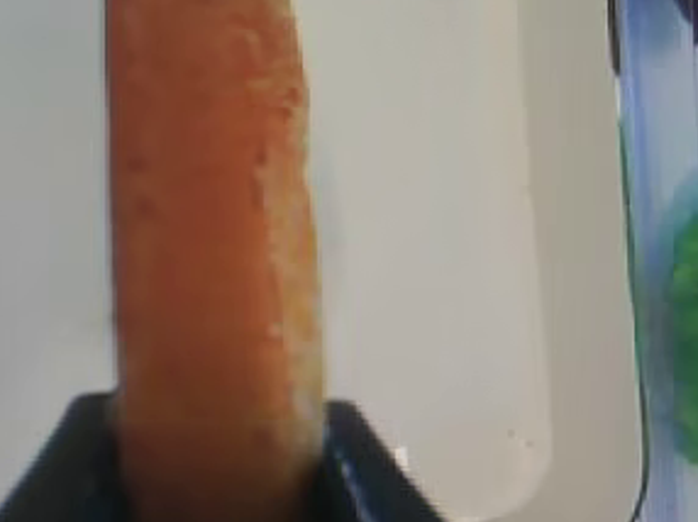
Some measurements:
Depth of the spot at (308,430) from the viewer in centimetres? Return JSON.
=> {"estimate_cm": 9.7}
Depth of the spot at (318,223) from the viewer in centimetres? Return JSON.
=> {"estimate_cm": 28.5}
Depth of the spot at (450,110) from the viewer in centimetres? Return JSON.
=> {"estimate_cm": 29.6}
